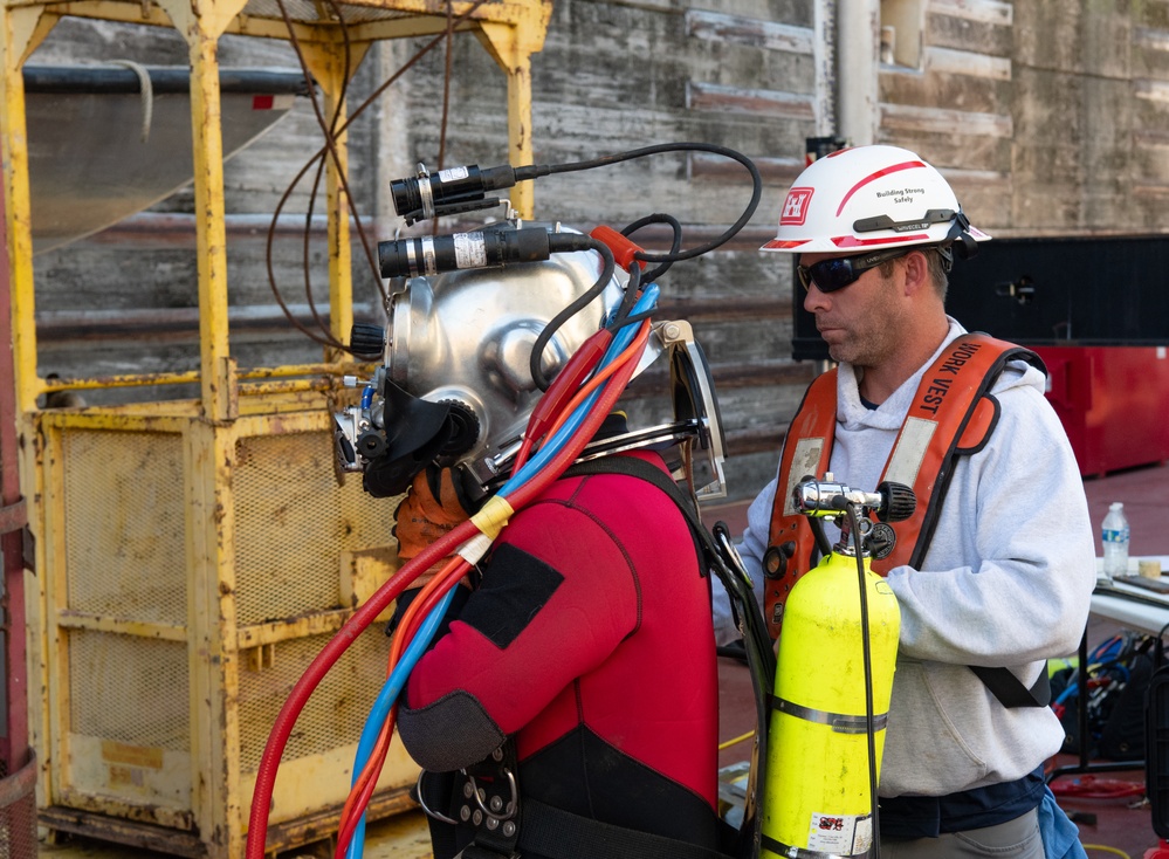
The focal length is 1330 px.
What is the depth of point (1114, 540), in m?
4.90
